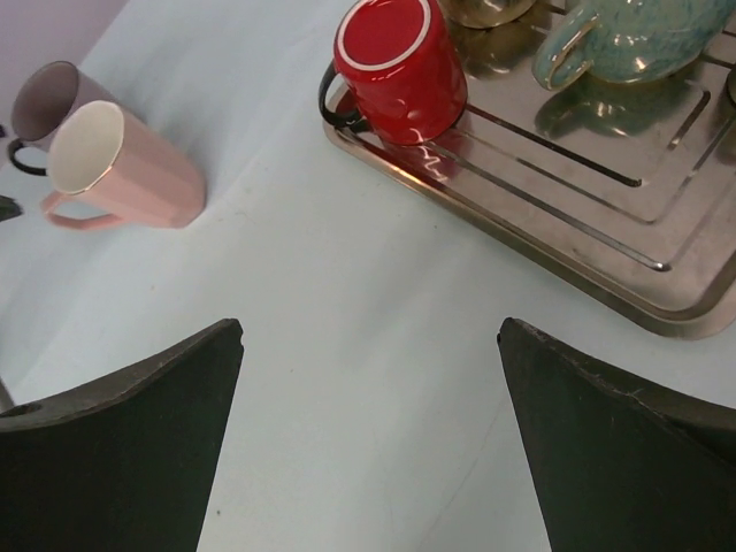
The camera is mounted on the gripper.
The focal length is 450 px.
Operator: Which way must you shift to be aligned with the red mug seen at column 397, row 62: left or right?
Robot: Right
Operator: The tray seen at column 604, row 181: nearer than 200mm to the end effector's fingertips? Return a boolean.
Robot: False
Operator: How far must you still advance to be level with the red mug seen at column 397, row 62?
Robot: 223mm
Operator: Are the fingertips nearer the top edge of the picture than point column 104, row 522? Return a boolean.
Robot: True
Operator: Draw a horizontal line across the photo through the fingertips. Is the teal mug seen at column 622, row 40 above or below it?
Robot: Above
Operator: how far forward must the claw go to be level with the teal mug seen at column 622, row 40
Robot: 215mm
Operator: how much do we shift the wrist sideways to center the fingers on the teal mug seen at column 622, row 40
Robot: Right 160mm
